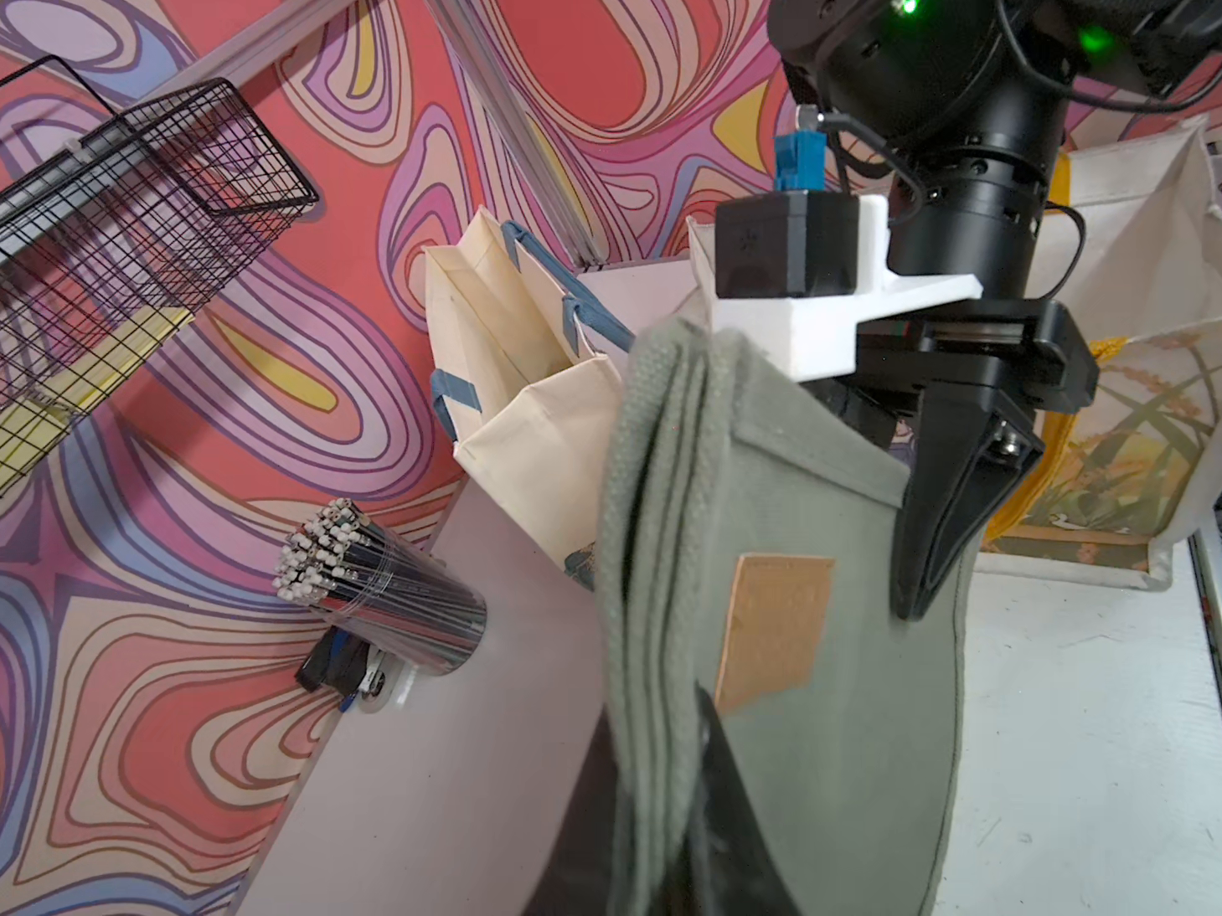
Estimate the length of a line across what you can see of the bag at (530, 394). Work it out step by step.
Real span ≈ 15.5 cm
Edges: (460, 464), (611, 315)
Apparent span = √((611 − 460)² + (464 − 315)²) = 212 px
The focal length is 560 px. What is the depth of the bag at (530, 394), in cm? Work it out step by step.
Distance = focal length × real span ÷ apparent span = 560 × 15.5 ÷ 212 = 40.9 cm
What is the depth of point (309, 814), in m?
0.532
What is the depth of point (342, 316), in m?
0.632
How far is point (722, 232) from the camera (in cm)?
15.6
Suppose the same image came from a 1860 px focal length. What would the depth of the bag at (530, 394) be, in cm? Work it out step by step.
Distance = focal length × real span ÷ apparent span = 1860 × 15.5 ÷ 212 = 136.0 cm
